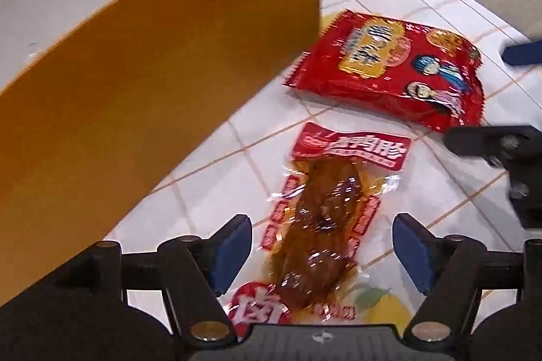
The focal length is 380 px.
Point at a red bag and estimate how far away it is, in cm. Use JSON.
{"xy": [396, 68], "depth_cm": 22.8}
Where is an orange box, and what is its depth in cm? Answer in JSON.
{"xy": [118, 78], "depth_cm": 15.0}
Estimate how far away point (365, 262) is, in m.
0.183
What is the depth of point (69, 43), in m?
0.121
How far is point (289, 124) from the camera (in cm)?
23.6
